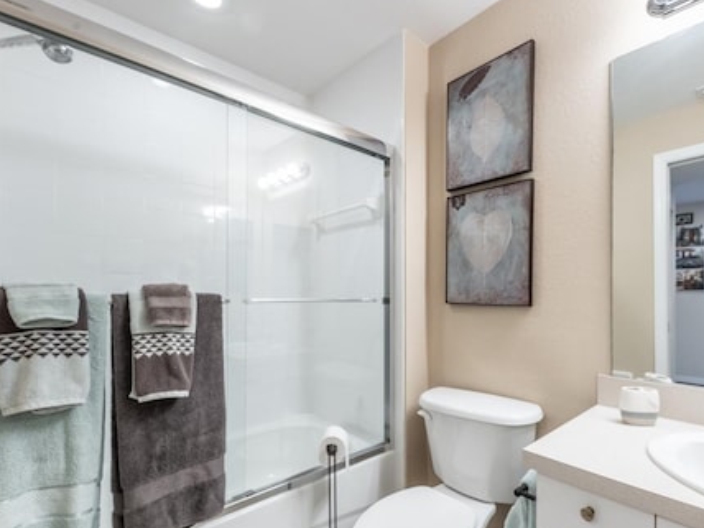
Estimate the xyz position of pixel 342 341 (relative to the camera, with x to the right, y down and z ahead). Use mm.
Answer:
(-34, 401, 1933)

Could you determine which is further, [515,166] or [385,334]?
[385,334]

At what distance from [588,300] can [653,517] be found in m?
0.74

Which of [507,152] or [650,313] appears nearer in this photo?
[650,313]

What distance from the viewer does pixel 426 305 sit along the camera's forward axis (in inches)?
72.0

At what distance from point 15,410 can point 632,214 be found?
5.67ft

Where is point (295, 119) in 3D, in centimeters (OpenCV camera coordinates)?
(-22, -57, 159)

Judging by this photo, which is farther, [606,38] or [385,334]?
[385,334]

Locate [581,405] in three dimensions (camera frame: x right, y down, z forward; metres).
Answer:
(0.81, 0.50, 1.25)

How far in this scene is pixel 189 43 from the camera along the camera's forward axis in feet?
6.48

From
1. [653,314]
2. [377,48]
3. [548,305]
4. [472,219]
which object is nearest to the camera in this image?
[653,314]

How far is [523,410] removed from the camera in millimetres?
1313

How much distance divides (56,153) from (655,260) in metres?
2.10

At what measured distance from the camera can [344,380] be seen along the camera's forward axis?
1906mm

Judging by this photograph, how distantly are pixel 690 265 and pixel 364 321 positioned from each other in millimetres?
1268

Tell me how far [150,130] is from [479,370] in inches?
68.5

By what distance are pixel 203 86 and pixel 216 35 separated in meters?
0.72

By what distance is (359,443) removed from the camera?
1.72 meters

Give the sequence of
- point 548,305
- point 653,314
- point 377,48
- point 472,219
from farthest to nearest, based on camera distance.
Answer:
point 377,48 > point 472,219 > point 548,305 > point 653,314

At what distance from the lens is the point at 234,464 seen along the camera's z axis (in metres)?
1.44

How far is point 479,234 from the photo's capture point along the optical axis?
159 centimetres

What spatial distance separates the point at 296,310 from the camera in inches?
76.8

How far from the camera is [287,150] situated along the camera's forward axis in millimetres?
1779
